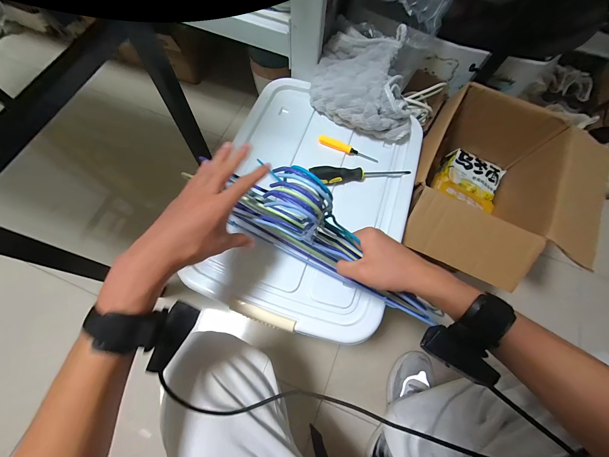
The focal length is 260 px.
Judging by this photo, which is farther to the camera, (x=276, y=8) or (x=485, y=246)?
(x=276, y=8)

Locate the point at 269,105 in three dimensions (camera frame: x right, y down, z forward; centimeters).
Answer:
(-7.7, -26.9, 57.7)

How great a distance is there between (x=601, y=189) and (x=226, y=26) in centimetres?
88.7

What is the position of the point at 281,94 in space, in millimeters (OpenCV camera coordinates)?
(-50, -294, 580)

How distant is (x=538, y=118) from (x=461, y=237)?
38.9cm

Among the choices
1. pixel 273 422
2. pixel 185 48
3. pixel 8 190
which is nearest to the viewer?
pixel 273 422

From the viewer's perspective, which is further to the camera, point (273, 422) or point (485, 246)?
point (485, 246)

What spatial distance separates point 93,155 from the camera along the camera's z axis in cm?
153.1

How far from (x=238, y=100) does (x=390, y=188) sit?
75.8cm

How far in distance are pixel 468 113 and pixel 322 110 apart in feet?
1.38

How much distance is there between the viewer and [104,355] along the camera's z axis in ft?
0.77

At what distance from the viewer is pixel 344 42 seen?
1.808ft

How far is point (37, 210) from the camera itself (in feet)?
4.63

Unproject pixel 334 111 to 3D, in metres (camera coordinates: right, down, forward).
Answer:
(0.062, -0.240, 0.543)

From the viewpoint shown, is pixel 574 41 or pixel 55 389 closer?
pixel 55 389

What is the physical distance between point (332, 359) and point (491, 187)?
645 mm

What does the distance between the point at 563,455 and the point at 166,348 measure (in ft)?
1.33

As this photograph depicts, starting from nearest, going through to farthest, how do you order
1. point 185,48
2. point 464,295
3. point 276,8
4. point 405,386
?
point 464,295 → point 276,8 → point 405,386 → point 185,48

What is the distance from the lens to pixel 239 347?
0.43 m

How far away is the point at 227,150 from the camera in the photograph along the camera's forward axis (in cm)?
35.1

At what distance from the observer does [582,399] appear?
0.736 feet

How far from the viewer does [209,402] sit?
1.136ft

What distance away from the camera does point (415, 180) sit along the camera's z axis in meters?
0.54
